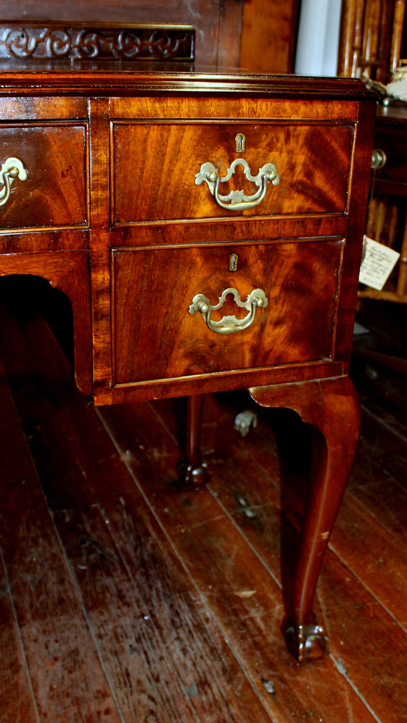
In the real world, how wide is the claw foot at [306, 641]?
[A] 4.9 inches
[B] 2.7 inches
[B] 2.7 inches
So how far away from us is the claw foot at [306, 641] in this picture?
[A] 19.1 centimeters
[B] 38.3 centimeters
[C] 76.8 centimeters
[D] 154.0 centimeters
[D] 154.0 centimeters
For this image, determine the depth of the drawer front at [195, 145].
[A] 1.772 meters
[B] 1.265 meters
[B] 1.265 meters
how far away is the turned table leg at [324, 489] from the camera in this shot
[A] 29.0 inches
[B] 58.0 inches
[B] 58.0 inches
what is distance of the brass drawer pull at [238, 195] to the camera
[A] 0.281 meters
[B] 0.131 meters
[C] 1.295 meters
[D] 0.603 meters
[C] 1.295 meters
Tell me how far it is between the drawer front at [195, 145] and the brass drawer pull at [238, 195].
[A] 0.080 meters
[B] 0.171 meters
[A] 0.080 meters
